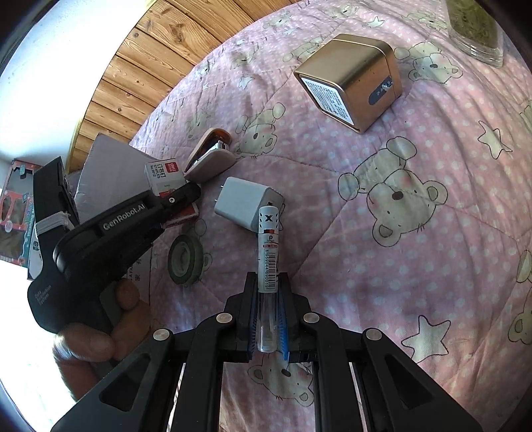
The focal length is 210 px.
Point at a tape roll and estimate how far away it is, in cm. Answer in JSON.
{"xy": [185, 255], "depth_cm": 17.6}
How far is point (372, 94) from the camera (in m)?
0.09
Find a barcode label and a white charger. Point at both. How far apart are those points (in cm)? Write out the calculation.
Barcode label: at (328, 98), depth ~ 10.5 cm
White charger: at (241, 198), depth ~ 13.4 cm
Gap in the image plane ~ 8.2 cm
Depth gap = 13.4 - 10.5 = 2.9 cm
Distance = sqrt(gap in the image plane**2 + depth gap**2) = sqrt(8.2**2 + 2.9**2) = 8.7 cm
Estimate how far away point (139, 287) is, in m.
0.21
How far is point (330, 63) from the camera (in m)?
0.09
